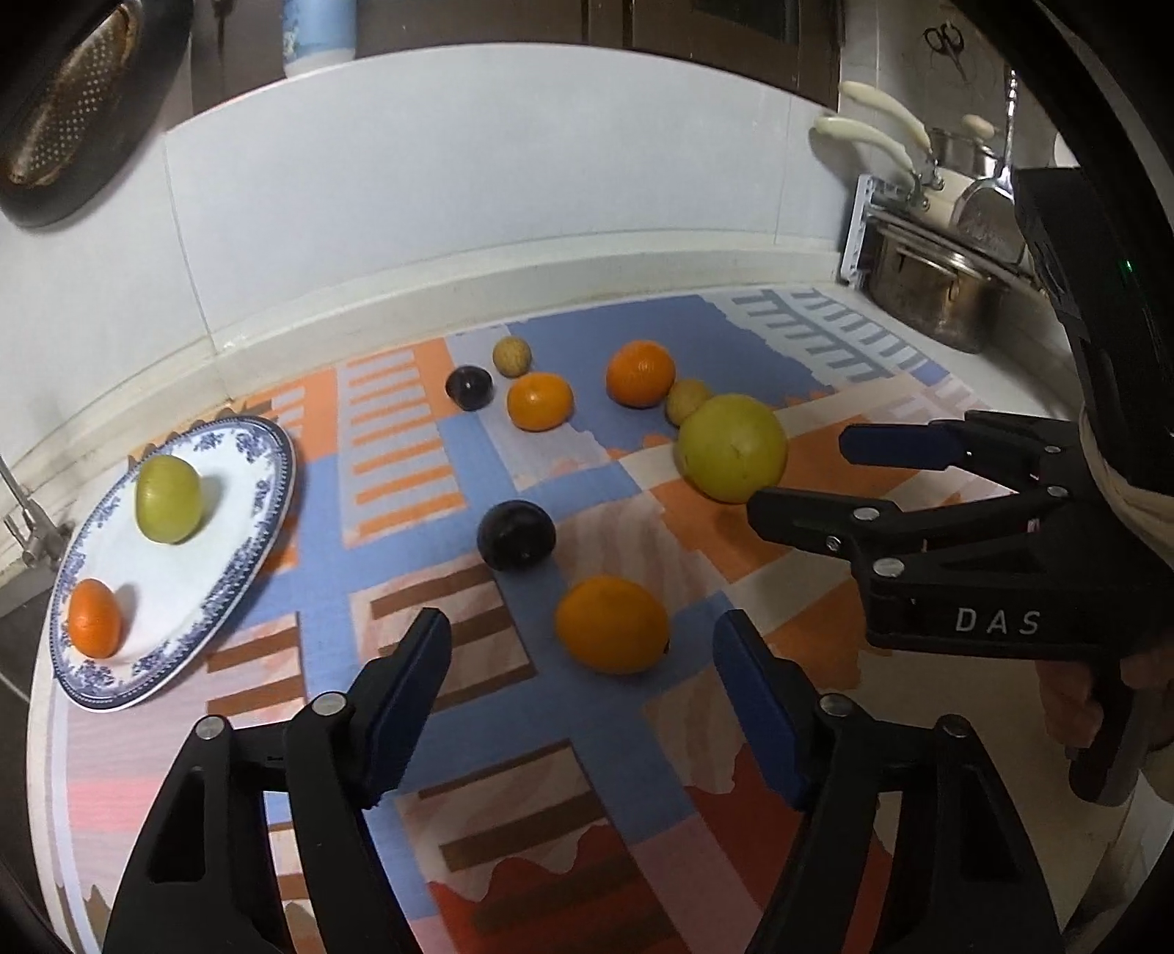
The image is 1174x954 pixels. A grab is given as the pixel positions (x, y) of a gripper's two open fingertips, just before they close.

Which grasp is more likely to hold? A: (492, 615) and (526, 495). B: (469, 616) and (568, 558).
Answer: A

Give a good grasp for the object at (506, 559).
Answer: [[467, 573], [565, 527]]

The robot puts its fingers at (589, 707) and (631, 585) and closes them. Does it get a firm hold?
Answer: Yes

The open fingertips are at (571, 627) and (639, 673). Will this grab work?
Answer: No

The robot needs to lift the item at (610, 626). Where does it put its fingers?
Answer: [[537, 623], [689, 658]]

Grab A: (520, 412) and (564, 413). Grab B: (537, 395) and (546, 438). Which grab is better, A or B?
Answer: B

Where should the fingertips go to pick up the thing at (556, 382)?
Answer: [[497, 409], [588, 418]]

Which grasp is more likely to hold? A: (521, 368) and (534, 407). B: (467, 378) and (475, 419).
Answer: B

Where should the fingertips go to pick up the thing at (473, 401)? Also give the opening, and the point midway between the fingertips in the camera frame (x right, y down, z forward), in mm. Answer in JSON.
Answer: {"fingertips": [[424, 415], [515, 378]], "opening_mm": 62, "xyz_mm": [-67, -62, 262]}

